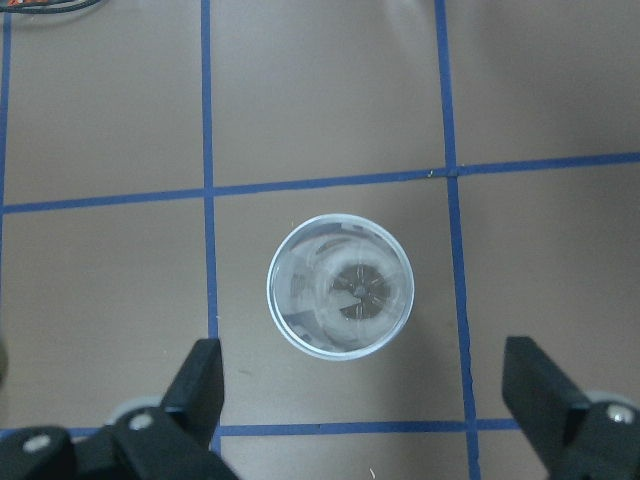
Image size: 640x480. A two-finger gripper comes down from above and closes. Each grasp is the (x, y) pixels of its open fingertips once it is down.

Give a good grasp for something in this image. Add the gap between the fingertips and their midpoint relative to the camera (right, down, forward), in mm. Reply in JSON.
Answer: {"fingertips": [[350, 247], [351, 201]], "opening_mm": 28, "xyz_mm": [14, -8, 288]}

